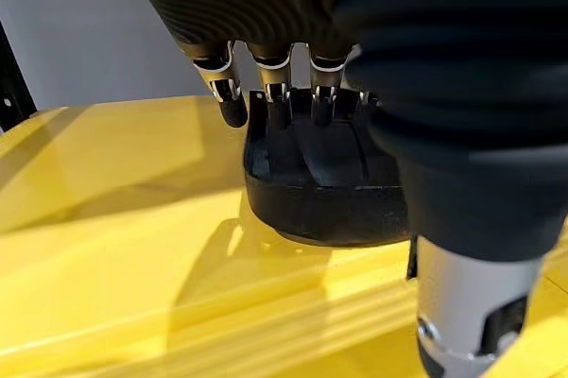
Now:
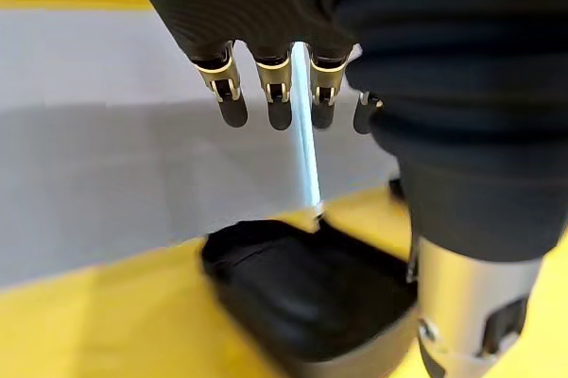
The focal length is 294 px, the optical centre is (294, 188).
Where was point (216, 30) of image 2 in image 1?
on the gripper
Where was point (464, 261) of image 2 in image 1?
on the gripper
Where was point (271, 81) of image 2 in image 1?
on the gripper
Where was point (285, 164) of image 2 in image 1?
hidden
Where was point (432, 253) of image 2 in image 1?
on the gripper
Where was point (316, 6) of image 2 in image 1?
on the gripper
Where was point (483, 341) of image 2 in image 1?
on the gripper
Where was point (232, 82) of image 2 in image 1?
on the gripper
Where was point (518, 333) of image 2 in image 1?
on the gripper
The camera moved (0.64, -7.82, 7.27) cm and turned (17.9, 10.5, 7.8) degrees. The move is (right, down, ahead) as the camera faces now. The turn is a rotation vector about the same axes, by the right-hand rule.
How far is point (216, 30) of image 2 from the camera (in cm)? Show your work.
In image 1: it moves with the camera, so can't triangulate
Depth by eye ≈ 8.6 cm
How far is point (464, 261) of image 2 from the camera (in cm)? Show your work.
In image 1: it moves with the camera, so can't triangulate
Depth by eye ≈ 6.2 cm
